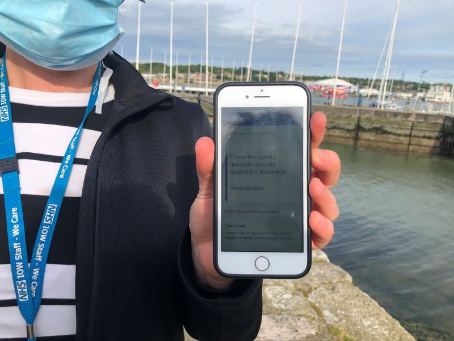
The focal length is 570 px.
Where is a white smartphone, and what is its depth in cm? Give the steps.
Pixel: (261, 181)
Endpoints: (261, 276), (263, 83)
Size in the image = sqrt((263 - 261)^2 + (276 - 83)^2) = 193 px
True size: about 15.1 cm
Distance from the camera = focal length * true size / size in the image = 570 * 15.1 / 193 = 44.6 cm
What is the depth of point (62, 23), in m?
0.507
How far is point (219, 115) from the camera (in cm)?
44.9
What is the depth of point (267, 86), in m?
0.450
